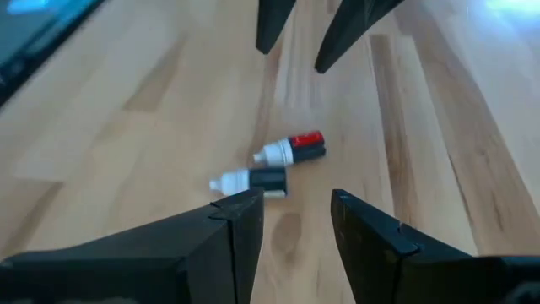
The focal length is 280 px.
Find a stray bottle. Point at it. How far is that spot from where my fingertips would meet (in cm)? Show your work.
Where the fingertips would meet: at (302, 200), depth ≈ 10.9 cm
Stray bottle: at (297, 149), depth ≈ 17.8 cm
Forward = object depth - fingertip depth = 17.8 - 10.9 = 6.9 cm
Right of the fingertips ≈ 0.3 cm
Down from the fingertips ≈ -2.2 cm
Distance = √(forward² + right² + down²) = √(6.9² + 0.3² + (-2.2)²) = 7.2 cm
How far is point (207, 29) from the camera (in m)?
0.294
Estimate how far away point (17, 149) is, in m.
0.202
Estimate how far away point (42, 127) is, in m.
0.215
